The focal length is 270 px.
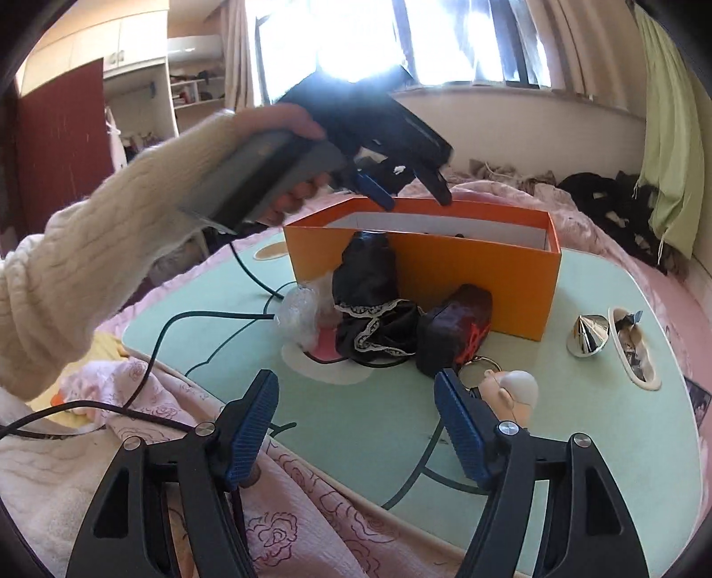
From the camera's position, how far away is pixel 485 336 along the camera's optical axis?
17.2 centimetres

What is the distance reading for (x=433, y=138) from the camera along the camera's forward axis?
16.3 centimetres

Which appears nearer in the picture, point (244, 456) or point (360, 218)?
point (244, 456)

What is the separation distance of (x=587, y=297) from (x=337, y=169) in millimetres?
252

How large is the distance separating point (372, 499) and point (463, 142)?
1.499 m

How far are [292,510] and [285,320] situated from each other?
0.431 ft

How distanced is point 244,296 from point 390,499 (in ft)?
0.842

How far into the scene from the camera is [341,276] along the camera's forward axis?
0.610ft

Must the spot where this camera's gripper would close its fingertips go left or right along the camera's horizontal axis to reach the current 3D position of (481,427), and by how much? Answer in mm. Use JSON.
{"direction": "right", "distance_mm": 38}

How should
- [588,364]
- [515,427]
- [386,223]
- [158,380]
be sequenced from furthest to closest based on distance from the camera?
[386,223] > [158,380] > [588,364] > [515,427]

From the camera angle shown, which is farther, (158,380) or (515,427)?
(158,380)

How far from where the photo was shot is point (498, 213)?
0.240 m

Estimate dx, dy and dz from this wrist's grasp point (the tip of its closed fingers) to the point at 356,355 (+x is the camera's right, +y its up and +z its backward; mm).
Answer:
(-1, 2, -49)

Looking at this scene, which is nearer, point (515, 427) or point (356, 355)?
point (515, 427)

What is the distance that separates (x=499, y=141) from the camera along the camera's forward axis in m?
1.048

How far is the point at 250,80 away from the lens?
4.715 feet

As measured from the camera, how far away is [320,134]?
0.142m

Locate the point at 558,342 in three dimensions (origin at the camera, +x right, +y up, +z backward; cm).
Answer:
(14.9, -2.9, -16.1)

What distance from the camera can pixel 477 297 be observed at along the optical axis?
16.2cm

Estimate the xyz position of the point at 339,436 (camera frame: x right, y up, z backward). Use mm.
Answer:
(-9, -71, -134)

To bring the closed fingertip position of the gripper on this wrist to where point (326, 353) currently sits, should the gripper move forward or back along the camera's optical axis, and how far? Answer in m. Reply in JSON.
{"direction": "forward", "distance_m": 0.064}

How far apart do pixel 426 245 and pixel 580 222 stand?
27.51 inches

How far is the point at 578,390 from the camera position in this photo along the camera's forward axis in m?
0.122

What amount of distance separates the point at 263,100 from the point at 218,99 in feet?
1.368

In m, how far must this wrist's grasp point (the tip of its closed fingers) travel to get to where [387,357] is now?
0.055

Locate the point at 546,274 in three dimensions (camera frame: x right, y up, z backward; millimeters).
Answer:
(119, 18, -142)

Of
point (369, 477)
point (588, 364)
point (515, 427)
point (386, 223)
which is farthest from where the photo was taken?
point (386, 223)
